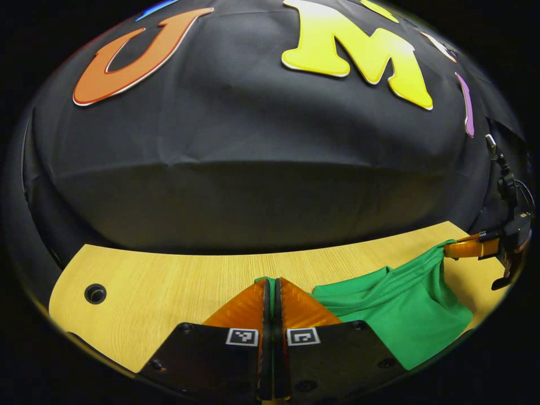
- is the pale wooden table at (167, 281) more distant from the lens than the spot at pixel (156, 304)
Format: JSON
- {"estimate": true}
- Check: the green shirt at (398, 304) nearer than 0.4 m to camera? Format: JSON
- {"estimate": true}
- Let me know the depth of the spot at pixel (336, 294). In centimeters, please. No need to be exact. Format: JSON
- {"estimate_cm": 20}
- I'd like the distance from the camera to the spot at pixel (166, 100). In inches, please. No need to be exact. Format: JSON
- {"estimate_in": 7}
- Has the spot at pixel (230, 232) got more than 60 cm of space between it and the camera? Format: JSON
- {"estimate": false}
